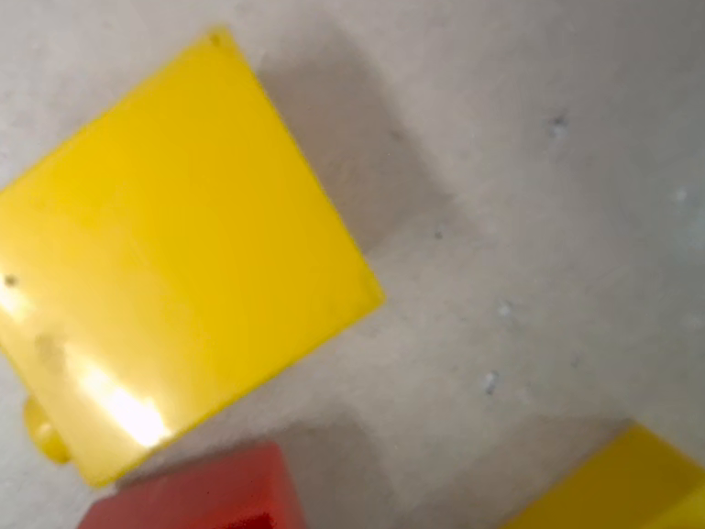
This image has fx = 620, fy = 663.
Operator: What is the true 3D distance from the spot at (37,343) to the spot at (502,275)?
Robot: approx 68 millimeters
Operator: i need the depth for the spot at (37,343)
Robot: About 62 millimeters.
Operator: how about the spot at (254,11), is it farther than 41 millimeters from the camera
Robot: yes
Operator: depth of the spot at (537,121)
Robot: It's 98 millimeters away.
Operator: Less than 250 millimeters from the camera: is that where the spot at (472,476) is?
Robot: yes
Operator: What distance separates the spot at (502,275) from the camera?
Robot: The depth is 100 millimeters.
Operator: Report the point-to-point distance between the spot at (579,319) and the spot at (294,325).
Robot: Estimated: 54 millimeters.
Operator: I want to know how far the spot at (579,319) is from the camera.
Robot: The depth is 102 millimeters.
